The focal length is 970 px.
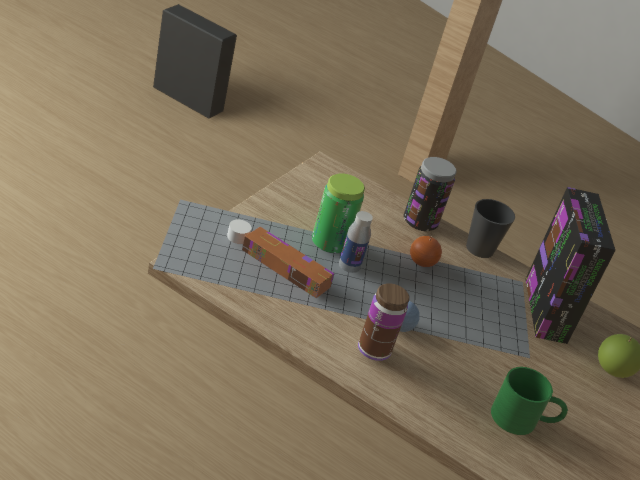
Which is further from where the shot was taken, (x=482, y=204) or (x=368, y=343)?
(x=482, y=204)

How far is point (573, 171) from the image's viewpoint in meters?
3.611

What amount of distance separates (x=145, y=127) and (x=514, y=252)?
127.6 cm

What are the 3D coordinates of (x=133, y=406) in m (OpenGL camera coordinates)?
(-0.439, -0.392, -2.291)

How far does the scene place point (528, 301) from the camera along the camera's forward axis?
1.888m

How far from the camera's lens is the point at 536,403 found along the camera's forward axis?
5.101 feet

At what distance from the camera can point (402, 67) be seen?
397.7cm

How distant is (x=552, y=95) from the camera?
4074 millimetres

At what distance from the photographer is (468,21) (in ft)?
9.652

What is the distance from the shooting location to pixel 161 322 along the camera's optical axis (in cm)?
252.9

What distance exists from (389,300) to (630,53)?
103.96 inches

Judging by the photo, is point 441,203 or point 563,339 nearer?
point 563,339

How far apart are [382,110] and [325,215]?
1.902 m

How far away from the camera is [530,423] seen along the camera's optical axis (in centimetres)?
158.7

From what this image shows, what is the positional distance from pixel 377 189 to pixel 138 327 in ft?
2.606

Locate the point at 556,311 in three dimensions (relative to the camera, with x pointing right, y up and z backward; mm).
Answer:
(429, -130, -1764)

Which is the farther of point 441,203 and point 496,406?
point 441,203
